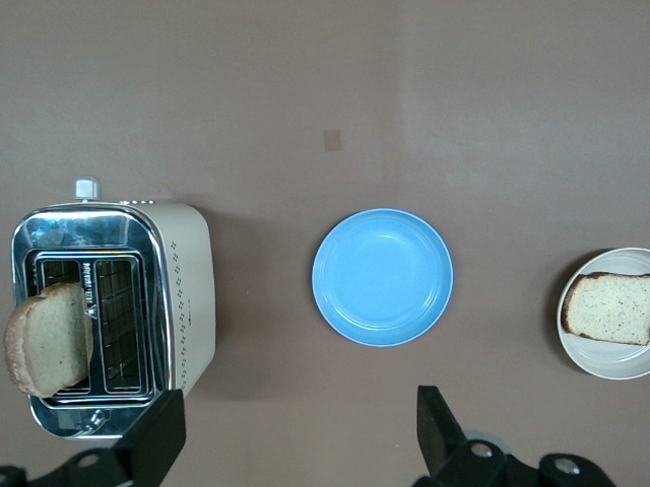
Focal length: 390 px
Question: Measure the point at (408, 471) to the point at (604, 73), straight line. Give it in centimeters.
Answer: 65.4 centimeters

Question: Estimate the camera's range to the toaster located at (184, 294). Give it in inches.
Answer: 17.1 inches

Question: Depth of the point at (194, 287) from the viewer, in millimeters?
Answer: 470 millimeters

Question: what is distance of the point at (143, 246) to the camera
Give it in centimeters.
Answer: 38.3 centimeters

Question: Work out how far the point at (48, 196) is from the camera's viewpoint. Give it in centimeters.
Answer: 55.5 centimeters

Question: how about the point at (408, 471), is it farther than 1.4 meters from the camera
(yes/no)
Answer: no

